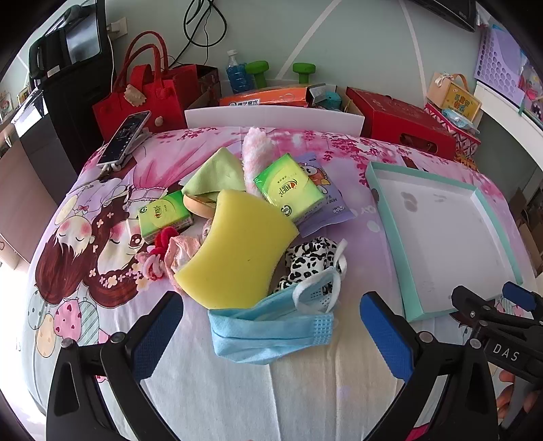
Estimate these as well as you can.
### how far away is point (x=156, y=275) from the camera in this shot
Roughly 7.1 in

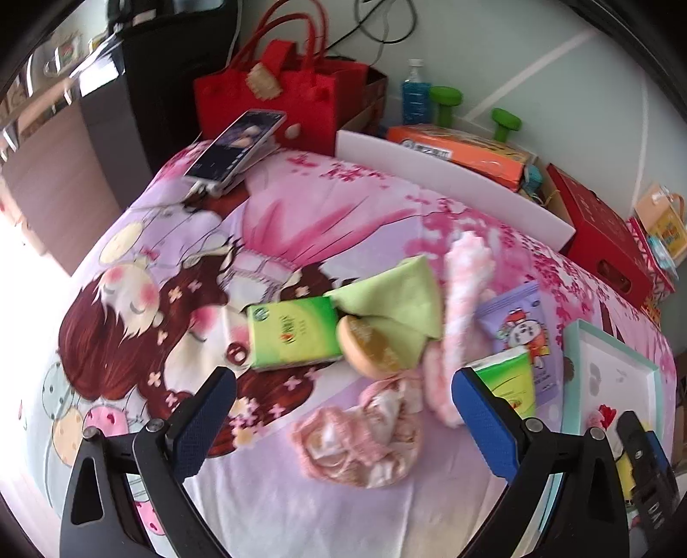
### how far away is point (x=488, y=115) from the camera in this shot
Roughly 17.4 in

